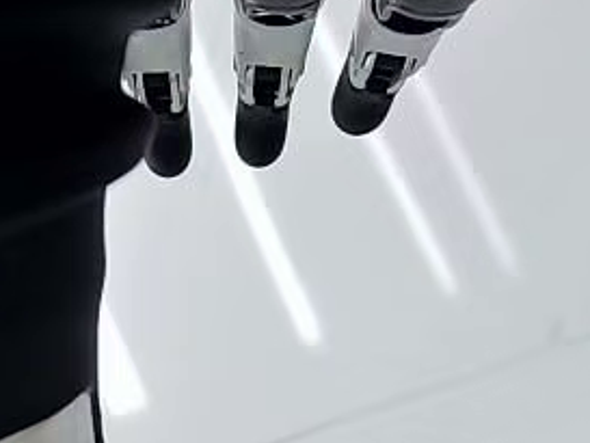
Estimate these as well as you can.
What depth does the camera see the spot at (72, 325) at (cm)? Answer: approx. 5.5 centimeters
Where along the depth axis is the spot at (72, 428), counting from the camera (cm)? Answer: approx. 5.7 centimeters
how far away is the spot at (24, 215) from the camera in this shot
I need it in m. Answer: approx. 0.047 meters
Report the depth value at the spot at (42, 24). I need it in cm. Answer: approx. 4.6 centimeters
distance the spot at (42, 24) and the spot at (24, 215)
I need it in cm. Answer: approx. 1.3 centimeters
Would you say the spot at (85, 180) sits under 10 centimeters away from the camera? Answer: yes
